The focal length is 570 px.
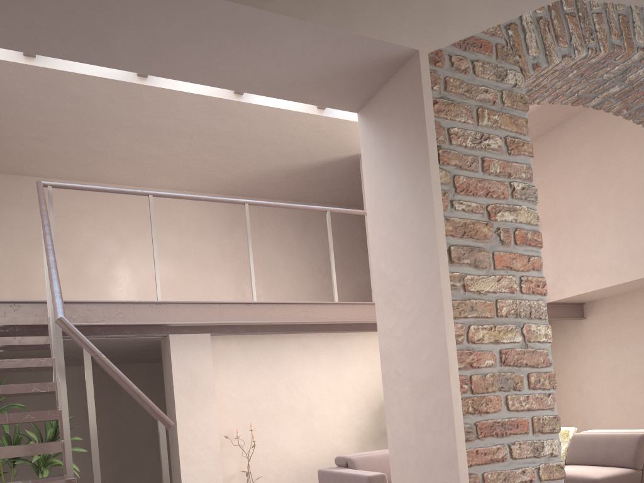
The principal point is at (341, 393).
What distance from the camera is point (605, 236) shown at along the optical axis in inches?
249

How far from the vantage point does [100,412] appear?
7.56 metres

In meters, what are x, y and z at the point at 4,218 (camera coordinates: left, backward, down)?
(3.94, -6.67, -2.05)

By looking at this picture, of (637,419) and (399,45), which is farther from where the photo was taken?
(637,419)

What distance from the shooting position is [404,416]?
194cm

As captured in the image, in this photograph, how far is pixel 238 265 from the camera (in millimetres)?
7940

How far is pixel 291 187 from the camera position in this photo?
25.8 feet

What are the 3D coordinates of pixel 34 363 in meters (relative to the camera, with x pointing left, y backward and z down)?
(2.02, -3.75, -0.20)

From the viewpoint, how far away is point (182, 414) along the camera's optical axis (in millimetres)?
5495

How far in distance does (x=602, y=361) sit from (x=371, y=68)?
6.35 metres

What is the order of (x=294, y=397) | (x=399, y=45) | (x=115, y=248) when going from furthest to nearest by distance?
1. (x=115, y=248)
2. (x=294, y=397)
3. (x=399, y=45)

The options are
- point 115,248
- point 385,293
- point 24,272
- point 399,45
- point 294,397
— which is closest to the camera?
point 399,45

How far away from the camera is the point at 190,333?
5749 mm

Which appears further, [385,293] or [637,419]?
[637,419]

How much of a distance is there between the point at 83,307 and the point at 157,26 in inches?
140

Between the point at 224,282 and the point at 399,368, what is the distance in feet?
20.8

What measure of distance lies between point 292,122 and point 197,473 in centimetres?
383

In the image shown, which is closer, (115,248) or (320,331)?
(320,331)

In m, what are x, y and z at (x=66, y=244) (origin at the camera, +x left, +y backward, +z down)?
(3.35, -6.95, -1.82)

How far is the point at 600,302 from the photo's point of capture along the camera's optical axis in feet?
23.6

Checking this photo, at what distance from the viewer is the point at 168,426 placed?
2796 millimetres

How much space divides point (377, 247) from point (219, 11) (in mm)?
839

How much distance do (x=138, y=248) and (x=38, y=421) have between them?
4.61 metres
